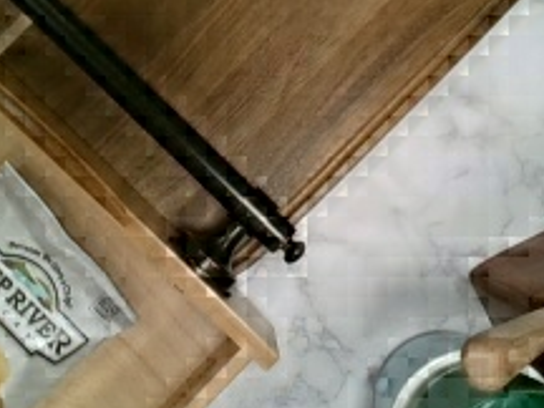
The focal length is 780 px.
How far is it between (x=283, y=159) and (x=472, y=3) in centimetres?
17.2

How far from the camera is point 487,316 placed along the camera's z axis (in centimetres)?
56.3

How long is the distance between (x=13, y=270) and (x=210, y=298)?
13.6 centimetres

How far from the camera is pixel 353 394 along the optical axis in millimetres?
562

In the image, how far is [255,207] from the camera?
0.467 metres

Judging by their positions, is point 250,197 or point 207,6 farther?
point 207,6

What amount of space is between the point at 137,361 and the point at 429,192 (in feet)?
0.769

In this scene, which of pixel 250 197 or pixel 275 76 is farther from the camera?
pixel 275 76

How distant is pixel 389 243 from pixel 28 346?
251 millimetres

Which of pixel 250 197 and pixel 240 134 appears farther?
pixel 240 134

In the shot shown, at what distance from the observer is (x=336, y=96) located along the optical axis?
538 mm

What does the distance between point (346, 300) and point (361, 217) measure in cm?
6.0

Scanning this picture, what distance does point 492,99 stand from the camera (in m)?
0.553

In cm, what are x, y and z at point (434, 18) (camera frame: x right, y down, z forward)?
(11.4, -13.0, 53.7)

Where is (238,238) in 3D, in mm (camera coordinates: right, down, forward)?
(-21, 21, 472)

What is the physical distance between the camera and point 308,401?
1.838 ft

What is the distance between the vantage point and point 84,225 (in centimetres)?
51.9

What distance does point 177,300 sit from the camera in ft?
1.729

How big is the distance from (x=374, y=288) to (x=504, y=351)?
25.7cm

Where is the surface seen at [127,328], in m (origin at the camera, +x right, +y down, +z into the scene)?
(-0.095, 0.081, 0.515)

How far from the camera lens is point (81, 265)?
0.505m
